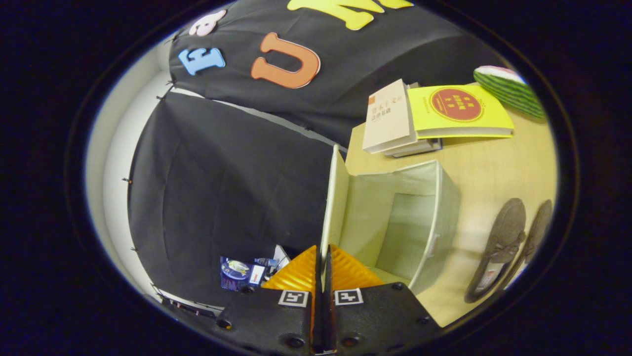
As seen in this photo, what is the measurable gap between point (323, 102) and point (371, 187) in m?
0.583

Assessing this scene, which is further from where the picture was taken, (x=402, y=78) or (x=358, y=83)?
(x=358, y=83)

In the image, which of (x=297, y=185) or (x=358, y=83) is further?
(x=297, y=185)

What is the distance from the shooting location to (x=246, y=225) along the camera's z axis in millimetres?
960

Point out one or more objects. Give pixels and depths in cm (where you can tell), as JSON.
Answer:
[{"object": "bench", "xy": [489, 163]}, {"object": "box", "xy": [435, 217], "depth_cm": 16.5}]

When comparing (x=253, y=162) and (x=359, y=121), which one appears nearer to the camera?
(x=359, y=121)

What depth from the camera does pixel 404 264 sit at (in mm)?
324

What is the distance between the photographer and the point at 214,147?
834 mm

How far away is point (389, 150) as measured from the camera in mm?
421

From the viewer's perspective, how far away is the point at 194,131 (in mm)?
768

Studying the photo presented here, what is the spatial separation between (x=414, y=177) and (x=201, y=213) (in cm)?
113.9

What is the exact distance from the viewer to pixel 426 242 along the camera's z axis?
301mm

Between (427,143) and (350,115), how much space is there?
0.523m

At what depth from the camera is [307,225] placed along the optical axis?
3.516 feet

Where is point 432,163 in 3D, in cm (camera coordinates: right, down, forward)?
(15.9, -3.5, 19.1)

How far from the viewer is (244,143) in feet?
2.895

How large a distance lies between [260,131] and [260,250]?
91.3 centimetres

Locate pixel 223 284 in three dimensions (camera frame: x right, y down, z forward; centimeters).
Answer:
(-63.2, 73.4, 70.3)
